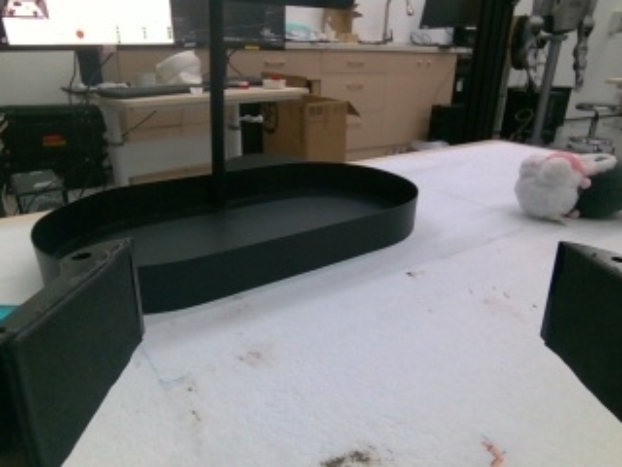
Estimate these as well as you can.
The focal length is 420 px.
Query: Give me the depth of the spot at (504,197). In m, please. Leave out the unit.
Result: 0.440
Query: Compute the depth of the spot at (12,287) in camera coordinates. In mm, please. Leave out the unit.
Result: 254
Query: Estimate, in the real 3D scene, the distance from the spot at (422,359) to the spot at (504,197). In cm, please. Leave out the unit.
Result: 29.7
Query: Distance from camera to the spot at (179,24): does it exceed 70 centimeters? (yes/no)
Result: Yes
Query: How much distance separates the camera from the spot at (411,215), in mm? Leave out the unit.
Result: 330
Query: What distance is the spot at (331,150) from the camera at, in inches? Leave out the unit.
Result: 94.7
